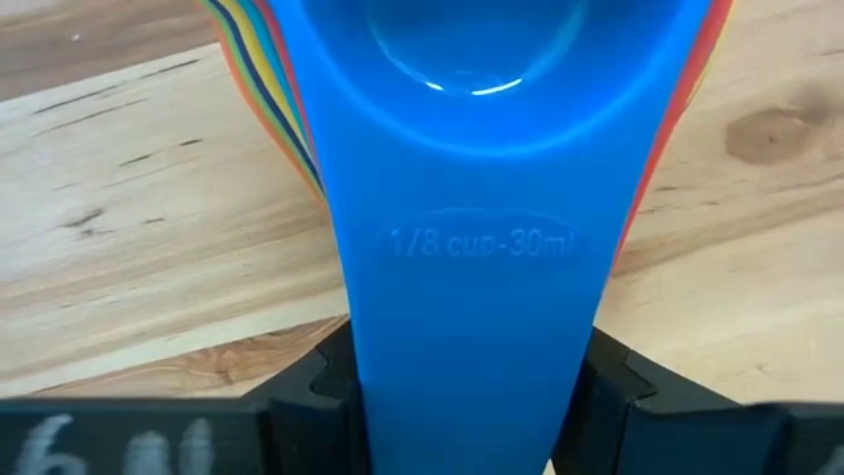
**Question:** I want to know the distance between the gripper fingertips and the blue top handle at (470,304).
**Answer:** 0.05 meters

